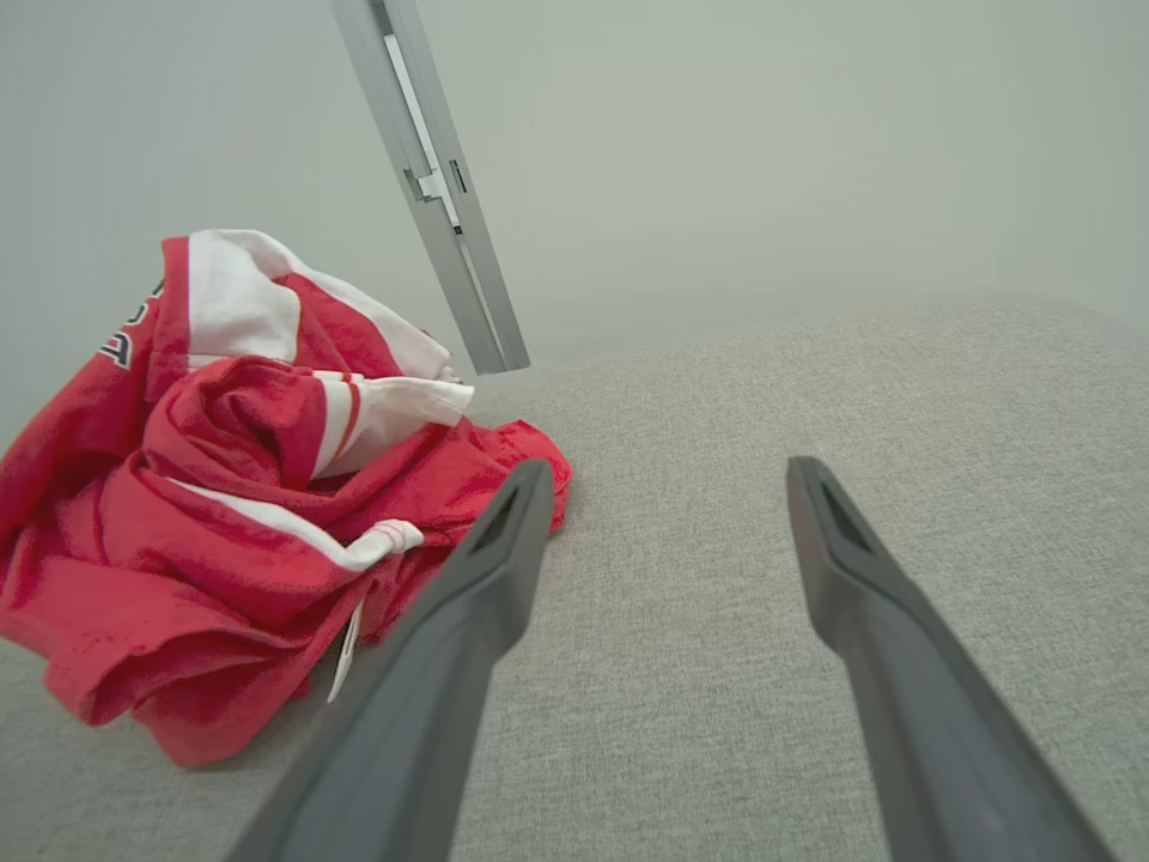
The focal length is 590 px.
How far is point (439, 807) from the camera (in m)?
0.062
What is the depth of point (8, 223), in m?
0.676
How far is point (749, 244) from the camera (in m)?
0.719
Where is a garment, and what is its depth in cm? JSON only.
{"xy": [245, 483], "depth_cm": 20.9}
